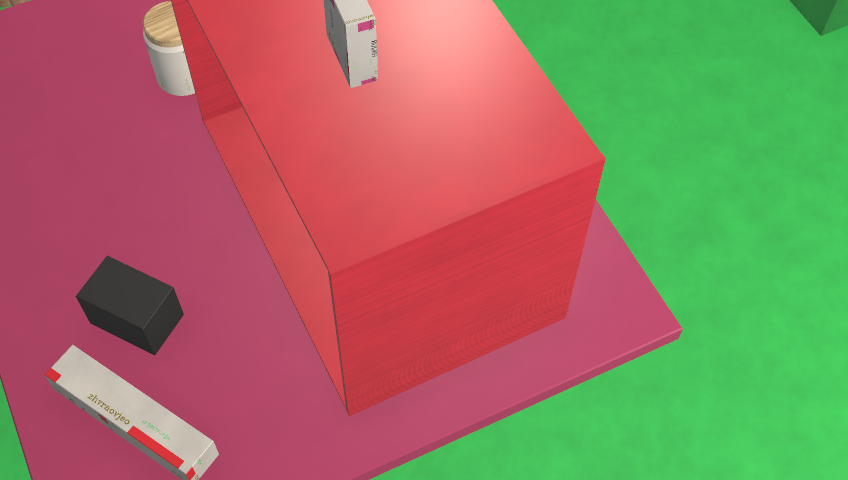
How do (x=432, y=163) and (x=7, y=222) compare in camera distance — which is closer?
(x=432, y=163)

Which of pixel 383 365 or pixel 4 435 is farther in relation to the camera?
pixel 4 435

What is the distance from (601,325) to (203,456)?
0.478m

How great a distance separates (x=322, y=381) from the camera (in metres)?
1.267

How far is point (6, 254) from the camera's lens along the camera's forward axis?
4.435 feet

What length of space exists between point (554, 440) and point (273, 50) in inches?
40.07

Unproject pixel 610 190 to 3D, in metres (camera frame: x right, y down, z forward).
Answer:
(0.362, -0.096, 2.159)

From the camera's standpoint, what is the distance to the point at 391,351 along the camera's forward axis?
115.9cm

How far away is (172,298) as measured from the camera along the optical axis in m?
1.262

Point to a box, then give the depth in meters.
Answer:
(353, 39), 1.022 meters

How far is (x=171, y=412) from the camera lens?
1203 mm

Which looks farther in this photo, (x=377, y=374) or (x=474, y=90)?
(x=377, y=374)

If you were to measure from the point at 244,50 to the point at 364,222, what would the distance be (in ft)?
0.777

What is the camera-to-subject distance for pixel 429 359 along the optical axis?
4.010ft

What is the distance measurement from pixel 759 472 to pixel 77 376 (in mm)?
1165

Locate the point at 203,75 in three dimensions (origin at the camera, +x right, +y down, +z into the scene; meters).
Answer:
(-0.274, -0.204, 1.382)

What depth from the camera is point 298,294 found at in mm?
1319

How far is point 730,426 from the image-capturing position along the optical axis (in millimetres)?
1906
